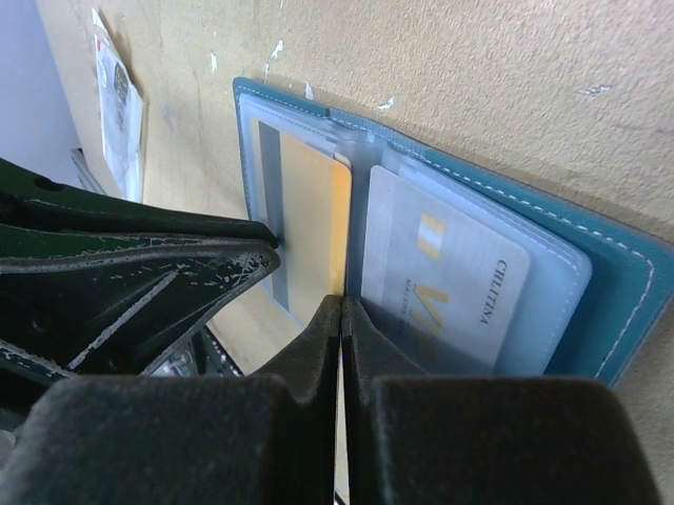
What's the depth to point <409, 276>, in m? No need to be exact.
Approx. 0.12 metres.
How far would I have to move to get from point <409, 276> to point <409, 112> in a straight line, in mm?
Approx. 45 millimetres.
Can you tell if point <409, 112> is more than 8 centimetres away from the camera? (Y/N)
Y.
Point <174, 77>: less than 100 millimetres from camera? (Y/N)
N.
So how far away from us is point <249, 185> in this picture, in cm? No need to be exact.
Approx. 18 centimetres.
